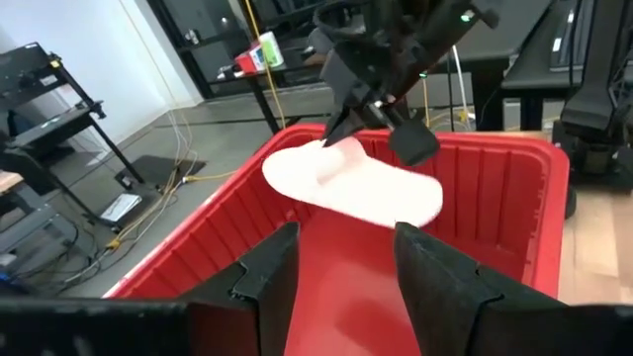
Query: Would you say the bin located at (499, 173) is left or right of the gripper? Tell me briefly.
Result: Right, that's it.
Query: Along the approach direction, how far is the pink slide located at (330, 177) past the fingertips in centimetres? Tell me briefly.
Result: The pink slide located at (330, 177) is 29 cm ahead.
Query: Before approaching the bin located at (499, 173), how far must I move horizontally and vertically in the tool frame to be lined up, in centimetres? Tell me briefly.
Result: The gripper should go 24 cm right and 8 cm down.
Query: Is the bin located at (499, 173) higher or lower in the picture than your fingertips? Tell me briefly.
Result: The bin located at (499, 173) is higher in the picture.
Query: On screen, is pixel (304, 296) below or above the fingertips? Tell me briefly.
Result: Pixel (304, 296) appears below the fingertips in the picture.
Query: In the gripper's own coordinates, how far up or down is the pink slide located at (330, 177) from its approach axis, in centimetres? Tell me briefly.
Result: It's 8 cm down in the gripper's frame.
